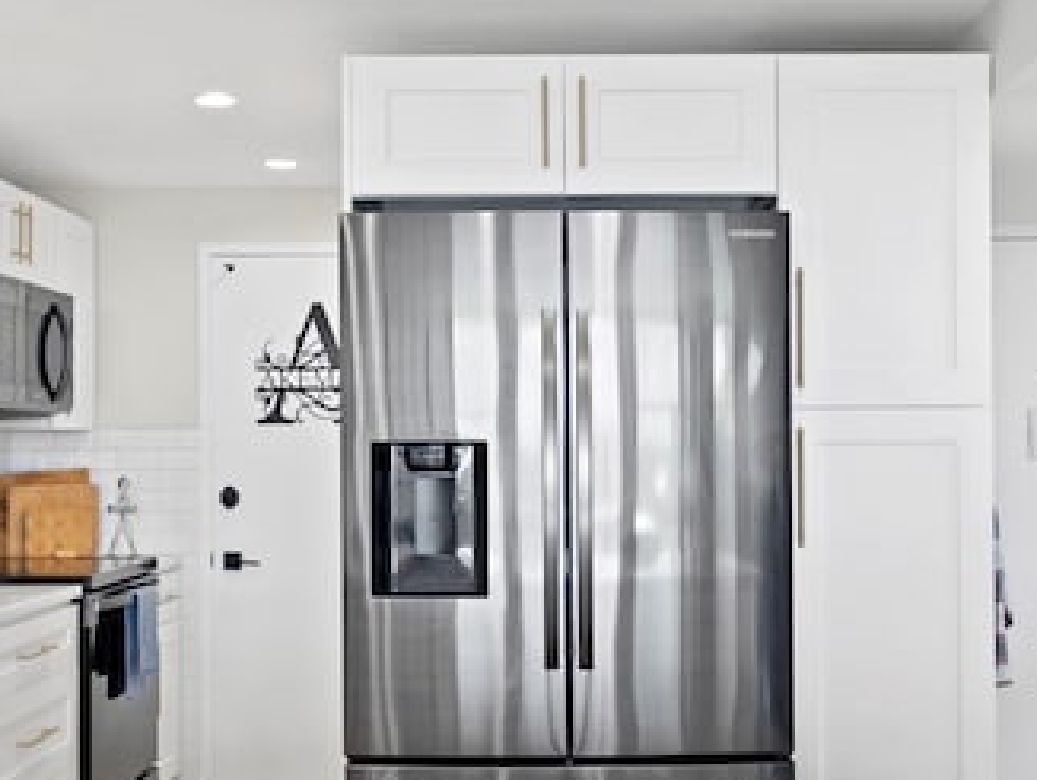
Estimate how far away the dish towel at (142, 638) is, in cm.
495.7
